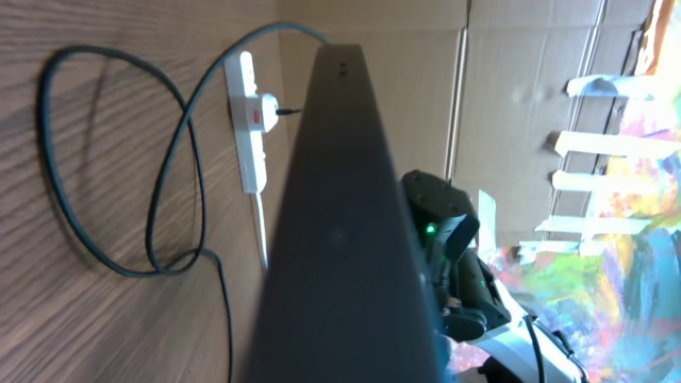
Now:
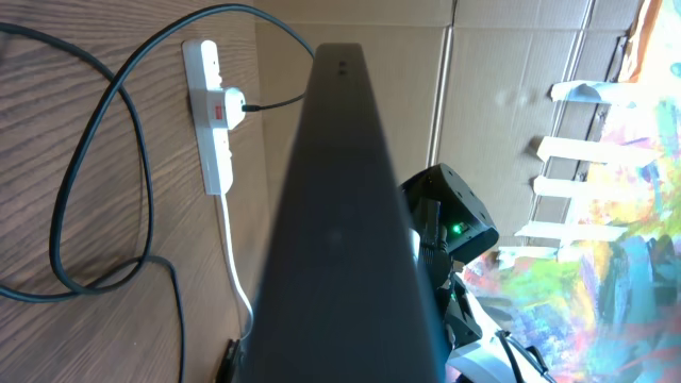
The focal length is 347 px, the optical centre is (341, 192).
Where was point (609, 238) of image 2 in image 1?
[632, 231]
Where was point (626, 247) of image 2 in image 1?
[650, 240]
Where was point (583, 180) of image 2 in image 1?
[603, 173]
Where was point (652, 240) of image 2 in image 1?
[677, 233]
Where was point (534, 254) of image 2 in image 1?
[555, 249]
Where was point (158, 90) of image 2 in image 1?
[206, 98]
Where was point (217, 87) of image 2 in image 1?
[253, 94]
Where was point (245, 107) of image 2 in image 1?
[278, 111]
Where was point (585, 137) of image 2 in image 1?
[603, 131]
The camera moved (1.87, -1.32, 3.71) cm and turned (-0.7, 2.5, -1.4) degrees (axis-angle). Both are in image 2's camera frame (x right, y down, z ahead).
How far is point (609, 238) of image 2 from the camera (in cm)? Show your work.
Match in image 1: (632, 231)
Lens distortion: small
Without the rotation = (632, 231) rotated by (0.7, -2.5, 1.4) degrees = (606, 232)
Parallax in y = 232 - 238 = -6 px, too small to triangulate
Depth by eye ≈ 104.5 cm
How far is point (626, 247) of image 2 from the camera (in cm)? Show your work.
Match in image 1: (650, 240)
Lens distortion: small
Without the rotation = (650, 240) rotated by (0.7, -2.5, 1.4) degrees = (622, 241)
Parallax in y = 241 - 247 = -6 px, too small to triangulate
Depth by eye ≈ 105.9 cm
